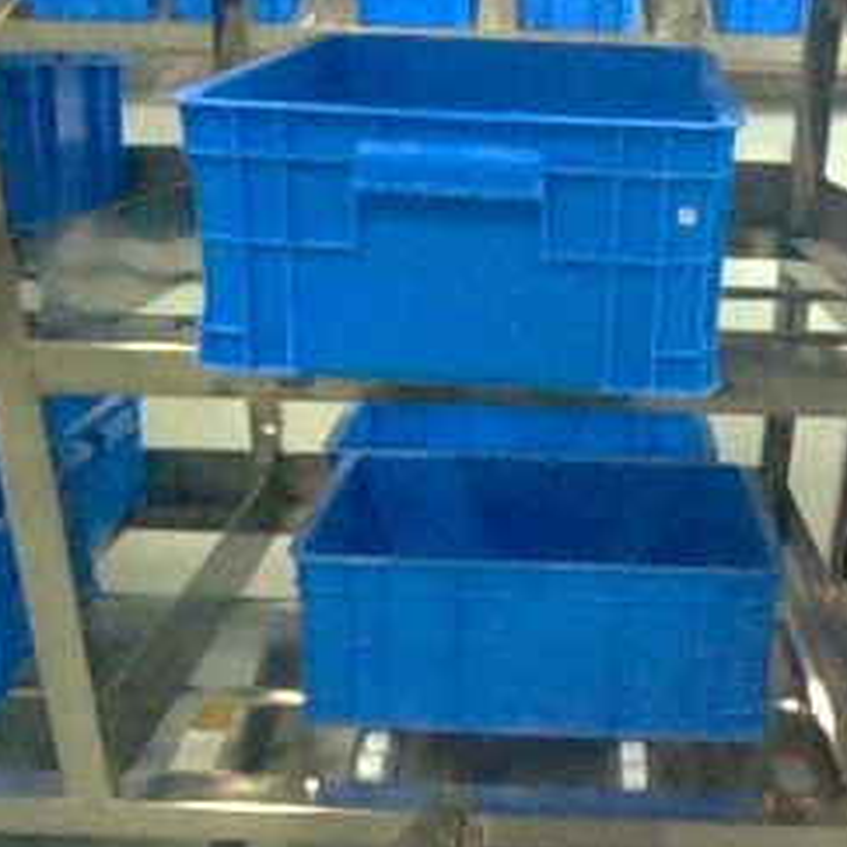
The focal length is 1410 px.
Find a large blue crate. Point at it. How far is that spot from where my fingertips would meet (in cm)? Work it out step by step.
Where the fingertips would meet: at (679, 843), depth ≈ 10.1 cm
Large blue crate: at (425, 208), depth ≈ 79.2 cm
Ahead = object depth − fingertip depth = 79.2 − 10.1 = 69.1 cm
Right of the fingertips ≈ -8.2 cm
Down from the fingertips ≈ -20.1 cm
Straight-line distance = √(ahead² + right² + down²) = √(69.1² + (-8.2)² + (-20.1)²) = 72.4 cm
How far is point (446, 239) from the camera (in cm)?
79.9
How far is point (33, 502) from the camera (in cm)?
101.6
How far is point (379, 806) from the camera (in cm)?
117.9
